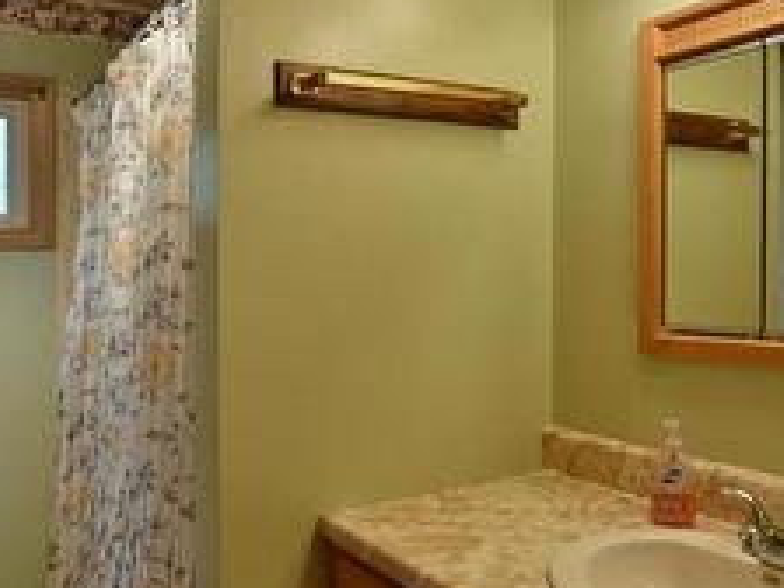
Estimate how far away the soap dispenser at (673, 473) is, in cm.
125.5
